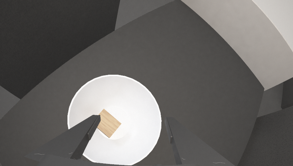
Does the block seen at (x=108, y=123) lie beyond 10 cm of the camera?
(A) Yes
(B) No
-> A
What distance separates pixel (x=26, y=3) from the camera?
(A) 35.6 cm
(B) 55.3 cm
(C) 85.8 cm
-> A
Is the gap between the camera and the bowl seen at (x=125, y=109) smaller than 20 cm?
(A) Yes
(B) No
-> B
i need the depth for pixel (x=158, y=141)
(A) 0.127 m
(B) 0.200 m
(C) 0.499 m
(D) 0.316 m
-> D
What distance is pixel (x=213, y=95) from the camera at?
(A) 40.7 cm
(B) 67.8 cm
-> A
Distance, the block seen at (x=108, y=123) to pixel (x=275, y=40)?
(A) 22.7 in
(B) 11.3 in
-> A
